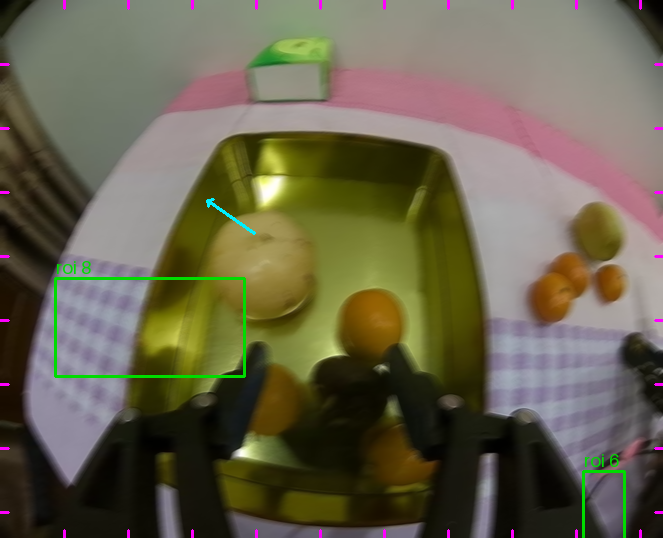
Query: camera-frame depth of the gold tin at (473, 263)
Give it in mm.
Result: From where the picture was taken, the gold tin at (473, 263) is about 136 mm away.
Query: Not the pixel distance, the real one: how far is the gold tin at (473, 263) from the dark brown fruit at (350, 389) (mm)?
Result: A straight line from the gold tin at (473, 263) to the dark brown fruit at (350, 389) would be 95 mm long.
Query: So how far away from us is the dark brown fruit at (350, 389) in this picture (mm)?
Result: Measured from the camera, the dark brown fruit at (350, 389) is 121 mm away.
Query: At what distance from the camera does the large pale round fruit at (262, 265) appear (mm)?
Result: From the lens, the large pale round fruit at (262, 265) is about 134 mm away.
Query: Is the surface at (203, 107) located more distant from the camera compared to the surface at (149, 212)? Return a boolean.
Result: true
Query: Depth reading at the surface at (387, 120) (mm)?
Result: The camera is separated from the surface at (387, 120) by 280 mm.
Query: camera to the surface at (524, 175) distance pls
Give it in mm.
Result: The picture puts the surface at (524, 175) at a depth of 253 mm.
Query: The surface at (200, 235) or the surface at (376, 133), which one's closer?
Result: In this photo, of the surface at (376, 133) and the surface at (200, 235), the one closer to the camera is the surface at (200, 235).
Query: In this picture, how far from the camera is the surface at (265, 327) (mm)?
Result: The camera is separated from the surface at (265, 327) by 166 mm.
